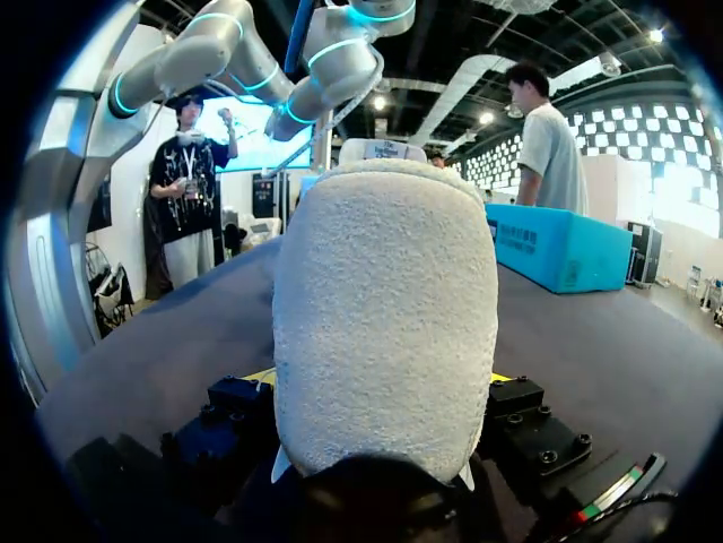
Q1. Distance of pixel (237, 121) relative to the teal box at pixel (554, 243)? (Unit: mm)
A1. About 2076 millimeters.

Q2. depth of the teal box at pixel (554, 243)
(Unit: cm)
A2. Estimated at 32.3 centimeters.

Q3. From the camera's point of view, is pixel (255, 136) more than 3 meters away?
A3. No

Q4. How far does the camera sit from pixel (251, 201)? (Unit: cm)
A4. Maybe 408.4 centimeters.

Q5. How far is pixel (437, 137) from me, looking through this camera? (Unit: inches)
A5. Roughly 258.8 inches.

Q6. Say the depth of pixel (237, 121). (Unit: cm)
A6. About 132.4 centimeters from the camera.

